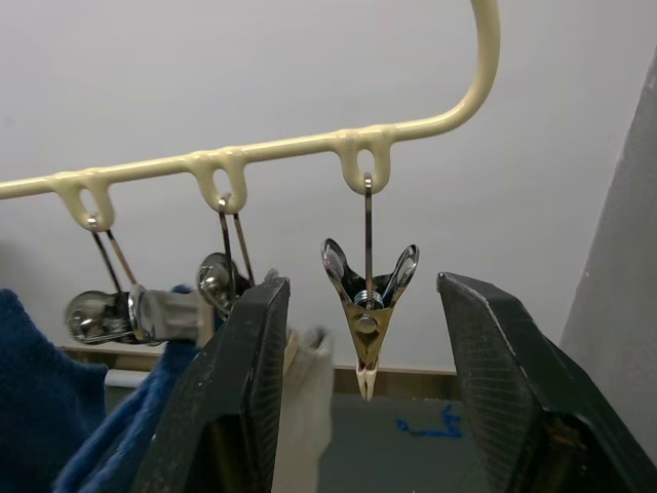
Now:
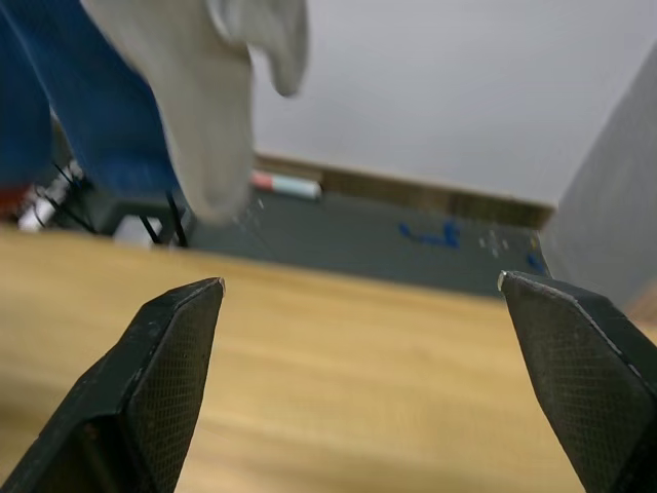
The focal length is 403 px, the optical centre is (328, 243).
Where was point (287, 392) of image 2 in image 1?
out of view
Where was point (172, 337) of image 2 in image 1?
on the gripper
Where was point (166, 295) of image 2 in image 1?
on the gripper
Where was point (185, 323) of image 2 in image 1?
on the gripper
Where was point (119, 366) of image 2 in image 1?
on the gripper
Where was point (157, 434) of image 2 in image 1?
on the gripper
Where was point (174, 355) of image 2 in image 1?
on the gripper
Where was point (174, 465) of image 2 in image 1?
on the gripper
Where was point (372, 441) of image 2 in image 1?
out of view
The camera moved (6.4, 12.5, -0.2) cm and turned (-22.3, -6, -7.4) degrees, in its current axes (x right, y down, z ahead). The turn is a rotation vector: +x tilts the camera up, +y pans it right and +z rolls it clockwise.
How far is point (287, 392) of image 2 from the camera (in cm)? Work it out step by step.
In image 1: out of view, so can't triangulate
Estimated depth ≈ 22.9 cm
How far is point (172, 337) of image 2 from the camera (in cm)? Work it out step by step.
In image 1: it moves with the camera, so can't triangulate
Estimated depth ≈ 7.1 cm
